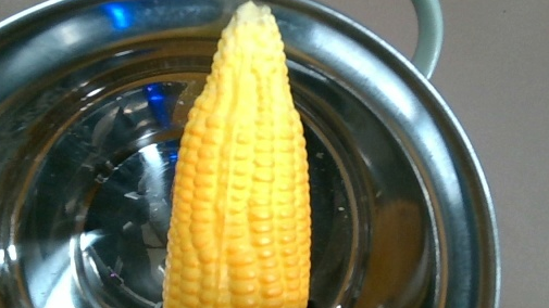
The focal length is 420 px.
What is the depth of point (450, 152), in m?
0.163
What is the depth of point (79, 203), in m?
0.232
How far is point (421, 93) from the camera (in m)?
0.158
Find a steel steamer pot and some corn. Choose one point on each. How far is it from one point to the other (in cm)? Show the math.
Steel steamer pot: pixel (48, 124), depth ≈ 18.5 cm
Corn: pixel (238, 235), depth ≈ 12.5 cm
Gap across the image ≈ 9.6 cm
Depth gap = 18.5 - 12.5 = 6.0 cm
Straight-line distance = √(gap across the image² + depth gap²) = √(9.6² + 6.0²) = 11.3 cm
